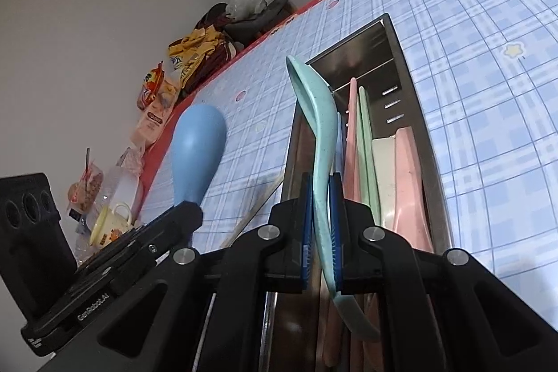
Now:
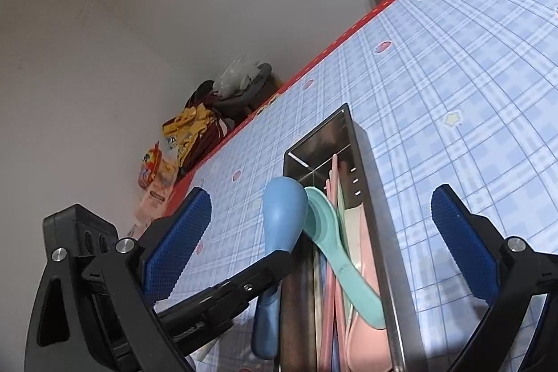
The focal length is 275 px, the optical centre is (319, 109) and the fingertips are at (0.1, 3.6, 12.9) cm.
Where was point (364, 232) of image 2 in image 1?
[402, 168]
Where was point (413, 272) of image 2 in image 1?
[461, 230]
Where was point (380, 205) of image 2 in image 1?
[422, 136]
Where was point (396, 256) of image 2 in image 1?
[440, 207]
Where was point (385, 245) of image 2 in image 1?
[428, 188]
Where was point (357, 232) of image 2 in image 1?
[392, 170]
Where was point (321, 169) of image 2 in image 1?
[341, 92]
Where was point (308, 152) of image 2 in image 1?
[329, 70]
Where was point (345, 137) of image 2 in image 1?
[378, 54]
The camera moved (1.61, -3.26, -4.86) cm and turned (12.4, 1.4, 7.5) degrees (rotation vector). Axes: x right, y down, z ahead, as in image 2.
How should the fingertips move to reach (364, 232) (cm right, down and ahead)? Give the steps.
Match in image 1: (402, 168)
Lens distortion: small
Without the rotation = (402, 168) rotated by (-12.4, -1.4, -7.5) degrees = (412, 221)
Disparity in x = 412 - 364 = 48 px
Pixels from centre = 412 - 319 = 93 px
Depth = (focal length * move right - pixels from centre * move ahead) / disparity = (275 * 1.61 - 93 * (-4.86)) / 48 = (442.75 - (-451.98)) / 48 = 894.73 / 48 = 18.6 cm
Right of the camera: about 3.4 cm
Down from the camera: about 9.1 cm
Offset = (right, down, depth) - fingertips = (3.4, 9.1, 18.6) - (0.1, 3.6, 12.9) = (3.3, 5.5, 5.7) cm
Would closing now pinch that exact spot? no
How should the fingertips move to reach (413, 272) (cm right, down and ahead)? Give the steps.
Match in image 1: (461, 230)
Lens distortion: too large to triangulate
Depth by eye: about 15.2 cm
Right of the camera: about 6.3 cm
Down from the camera: about 10.9 cm
Offset = (right, down, depth) - fingertips = (6.3, 10.9, 15.2) - (0.1, 3.6, 12.9) = (6.2, 7.3, 2.3) cm
Would closing now pinch that exact spot? no
